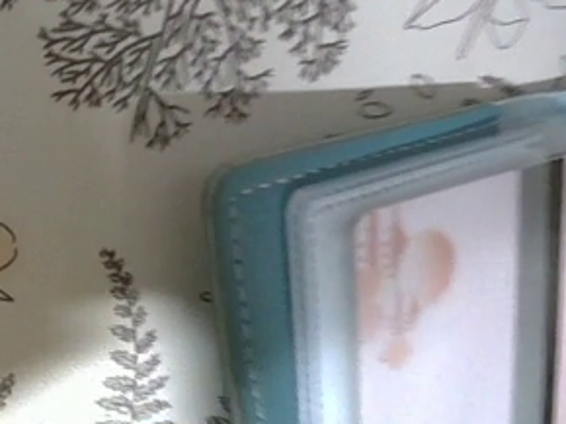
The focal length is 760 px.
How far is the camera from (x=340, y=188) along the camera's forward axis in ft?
0.351

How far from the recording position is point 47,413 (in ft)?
0.356

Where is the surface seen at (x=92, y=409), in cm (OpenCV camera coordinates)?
(-2.8, 2.9, 11.2)

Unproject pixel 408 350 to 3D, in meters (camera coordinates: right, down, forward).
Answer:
(0.020, 0.022, 0.121)

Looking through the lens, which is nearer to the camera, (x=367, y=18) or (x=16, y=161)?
(x=16, y=161)

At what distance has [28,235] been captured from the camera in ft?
0.329

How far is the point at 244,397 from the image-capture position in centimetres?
10.8

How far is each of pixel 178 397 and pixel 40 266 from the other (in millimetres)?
32

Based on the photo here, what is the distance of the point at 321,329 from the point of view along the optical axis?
111mm

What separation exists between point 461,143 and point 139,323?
57mm

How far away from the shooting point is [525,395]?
0.140m

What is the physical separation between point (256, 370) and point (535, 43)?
7.7 cm

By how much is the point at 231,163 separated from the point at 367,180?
0.066 feet

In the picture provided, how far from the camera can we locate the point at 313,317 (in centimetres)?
11.0

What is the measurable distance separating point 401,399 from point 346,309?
2.1cm

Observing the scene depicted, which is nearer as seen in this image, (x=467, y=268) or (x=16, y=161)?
(x=16, y=161)

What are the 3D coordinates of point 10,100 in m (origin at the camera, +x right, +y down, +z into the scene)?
(-0.034, -0.014, 0.094)

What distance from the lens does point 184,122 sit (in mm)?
107

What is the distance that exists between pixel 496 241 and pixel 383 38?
3.8 cm

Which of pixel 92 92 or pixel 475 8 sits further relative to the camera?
pixel 475 8

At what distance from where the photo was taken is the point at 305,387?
0.111 meters
